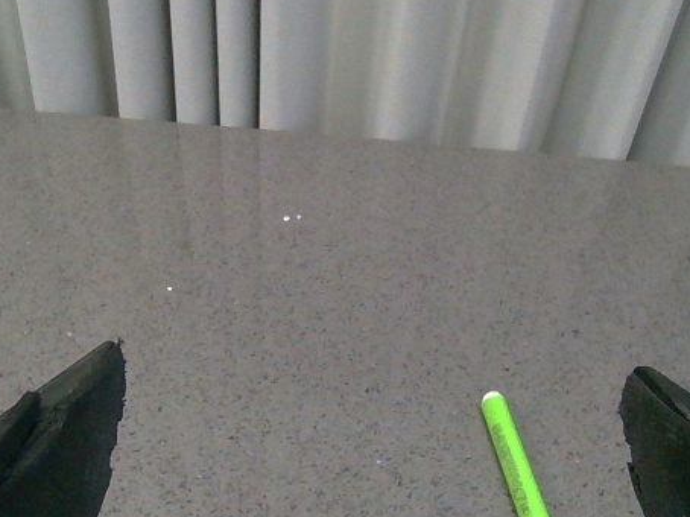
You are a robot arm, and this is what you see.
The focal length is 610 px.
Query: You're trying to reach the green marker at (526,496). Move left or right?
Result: Right, judging by the image.
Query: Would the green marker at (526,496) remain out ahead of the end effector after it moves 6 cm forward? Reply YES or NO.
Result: YES
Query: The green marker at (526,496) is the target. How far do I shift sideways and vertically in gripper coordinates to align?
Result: It's 10.1 cm right and 20.3 cm down in the gripper's frame.
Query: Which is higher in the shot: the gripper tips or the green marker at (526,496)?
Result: In the shot, the gripper tips appear higher than the green marker at (526,496).
